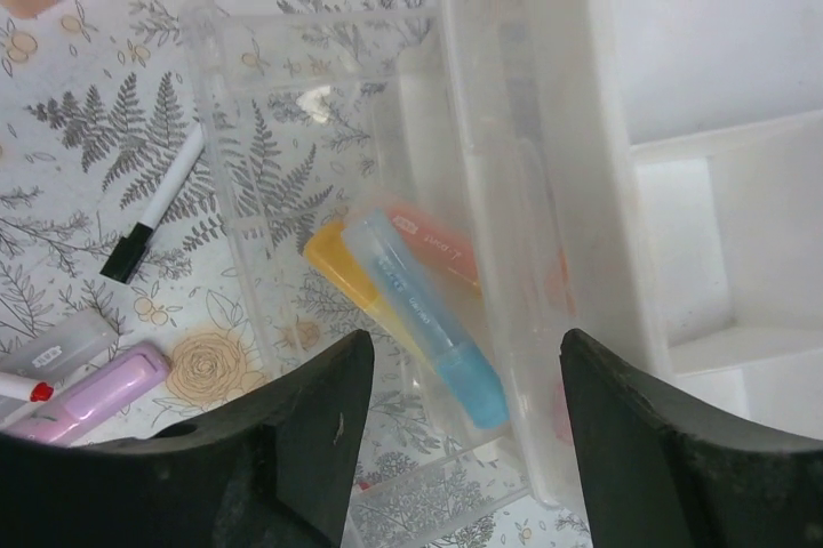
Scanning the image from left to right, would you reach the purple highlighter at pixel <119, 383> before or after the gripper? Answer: before
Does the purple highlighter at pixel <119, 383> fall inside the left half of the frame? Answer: yes
